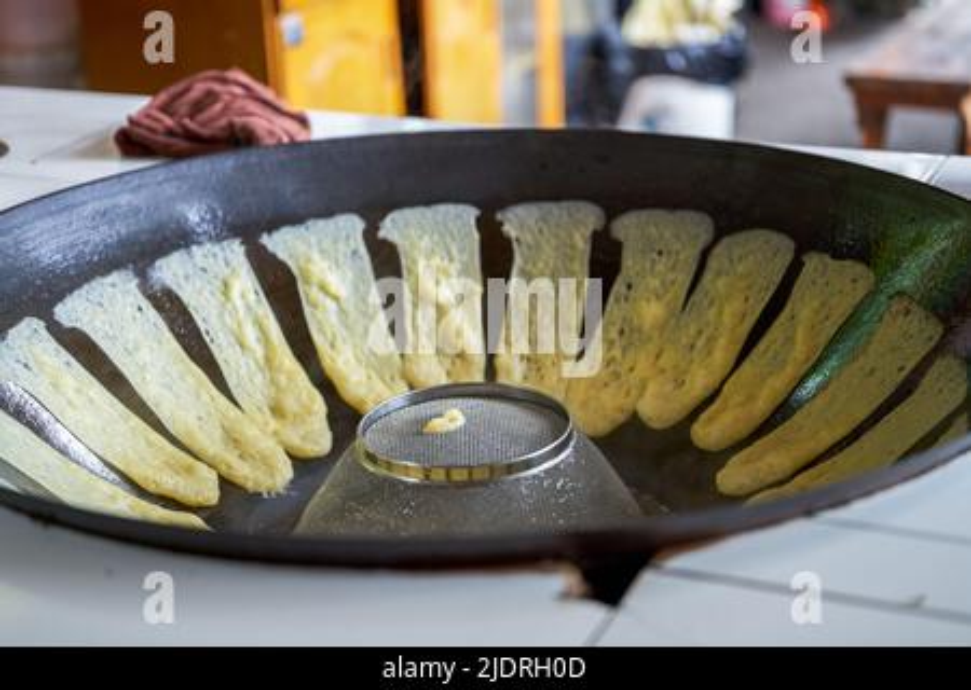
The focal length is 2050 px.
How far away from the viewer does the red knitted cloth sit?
Roughly 1.89 metres.

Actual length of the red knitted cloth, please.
I'd put the red knitted cloth at 0.17 metres.

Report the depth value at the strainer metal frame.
Estimated at 1.41 metres.

